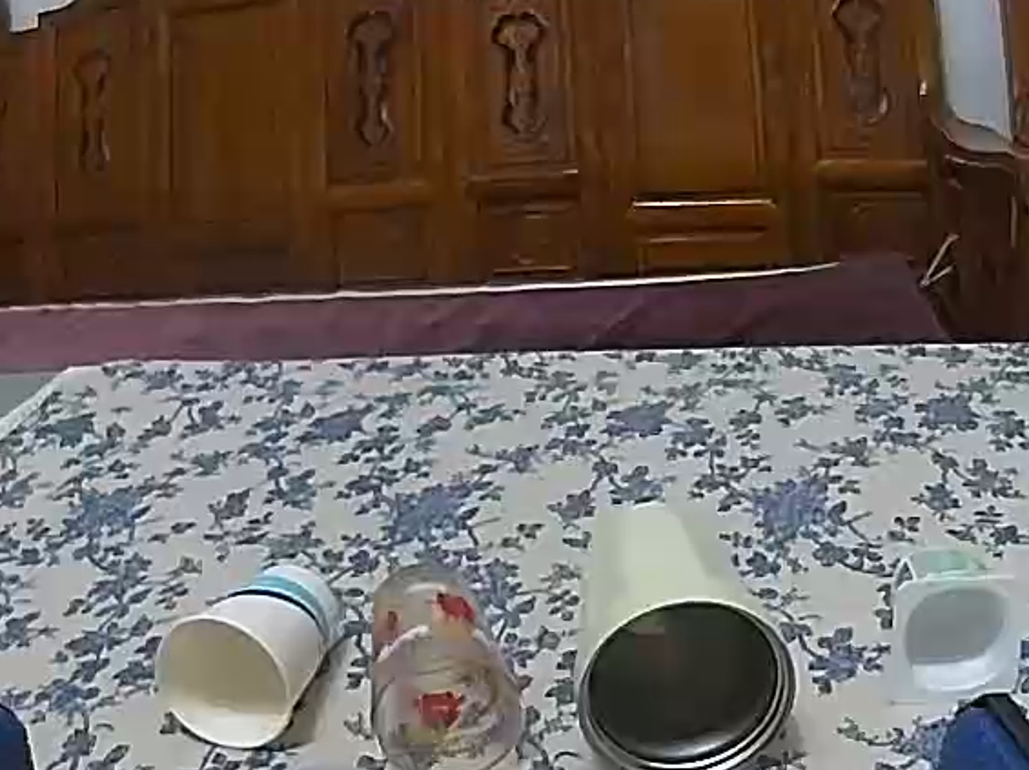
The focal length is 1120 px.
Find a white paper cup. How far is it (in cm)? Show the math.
Position in the image: (244, 652)
Edge pixels: (190, 613), (310, 690)
Size in the image = √((310 - 190)² + (690 - 613)²) = 143 px
Real size ≈ 6.5 cm
Distance from the camera = focal length × real size / size in the image = 1120 × 6.5 / 143 = 50.9 cm
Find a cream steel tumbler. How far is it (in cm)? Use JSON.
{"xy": [680, 641], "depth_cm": 47.7}
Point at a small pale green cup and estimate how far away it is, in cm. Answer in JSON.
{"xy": [951, 619], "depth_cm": 47.6}
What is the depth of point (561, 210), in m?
1.584
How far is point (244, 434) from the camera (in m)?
0.875
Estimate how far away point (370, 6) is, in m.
1.608
